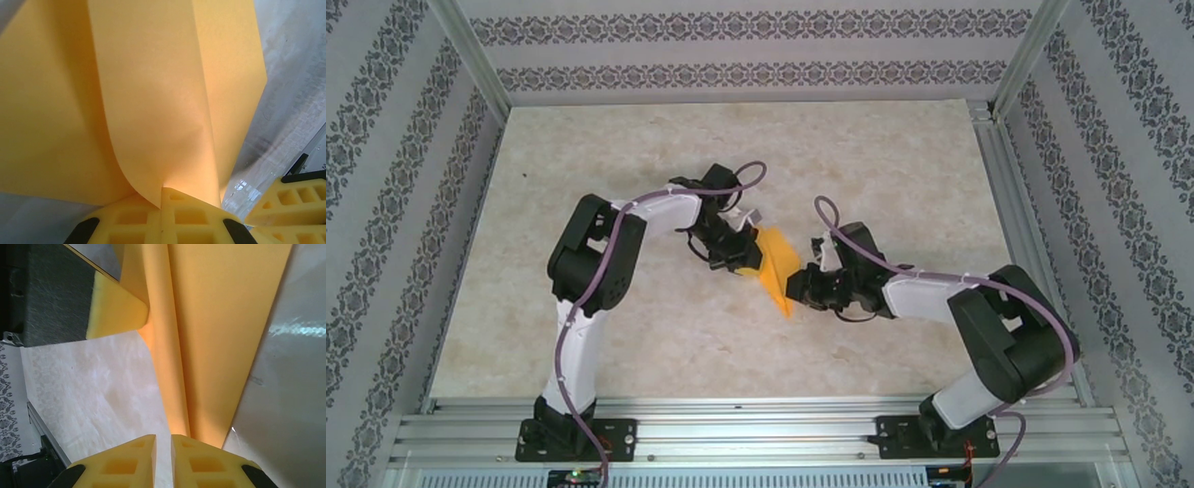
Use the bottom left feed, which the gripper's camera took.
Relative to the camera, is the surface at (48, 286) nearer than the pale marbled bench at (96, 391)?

yes

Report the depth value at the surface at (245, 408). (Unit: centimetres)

9.0

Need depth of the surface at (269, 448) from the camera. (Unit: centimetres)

8.5

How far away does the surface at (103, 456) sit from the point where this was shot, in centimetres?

7.0

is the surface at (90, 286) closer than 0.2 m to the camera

yes

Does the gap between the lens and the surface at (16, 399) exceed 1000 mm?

no

